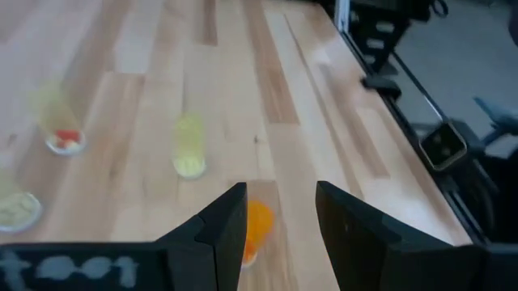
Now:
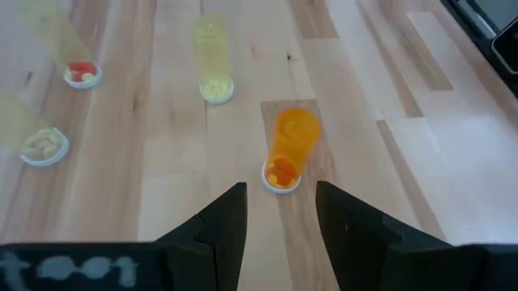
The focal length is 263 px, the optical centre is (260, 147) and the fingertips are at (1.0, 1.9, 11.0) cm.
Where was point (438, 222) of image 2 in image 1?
out of view
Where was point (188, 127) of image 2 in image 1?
[160, 199]
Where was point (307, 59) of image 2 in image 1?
[271, 142]
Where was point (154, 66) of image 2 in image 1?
[134, 138]
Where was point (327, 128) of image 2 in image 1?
[283, 208]
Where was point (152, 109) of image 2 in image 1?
[127, 179]
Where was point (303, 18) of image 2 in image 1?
[270, 104]
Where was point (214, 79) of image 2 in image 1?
[188, 157]
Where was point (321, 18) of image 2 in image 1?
[286, 104]
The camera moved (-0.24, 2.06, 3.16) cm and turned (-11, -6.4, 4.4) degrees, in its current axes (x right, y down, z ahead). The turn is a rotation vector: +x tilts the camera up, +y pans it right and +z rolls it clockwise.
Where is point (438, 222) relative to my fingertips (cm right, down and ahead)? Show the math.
Match in image 1: out of view, so can't triangulate
Depth ≈ 17.2 cm
Right of the camera ≈ 11.8 cm
Down from the camera ≈ 5.0 cm
Offset = (right, down, depth) - fingertips = (11.8, 5.0, 17.2) - (1.0, 1.9, 11.0) = (10.8, 3.1, 6.2) cm
Between the fingers? no
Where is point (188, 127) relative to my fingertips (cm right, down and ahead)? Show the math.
Match in image 1: (160, 199)
Lens distortion: small
Without the rotation = (160, 199) rotated by (11, 6.4, -4.4) degrees = (196, 153)
Parallax in y = 153 - 127 = 26 px
Pixels from centre = 153 - 147 = 6 px
Depth = (focal length × move down - pixels from centre × move ahead) / parallax = (263 × 2.06 - 6 × 3.16) / 26 = (541.78 - 18.96) / 26 = 522.82 / 26 = 20.1 cm
Right of the camera = (x - centre x) × depth / focal length = (188 - 260) × 20.1 / 263 = -5.5 cm
Down from the camera = (y - centre y) × depth / focal length = (127 - 147) × 20.1 / 263 = -1.5 cm
Offset = (right, down, depth) - fingertips = (-5.5, -1.5, 20.1) - (1.0, 1.9, 11.0) = (-6.5, -3.4, 9.1) cm
Between the fingers? no
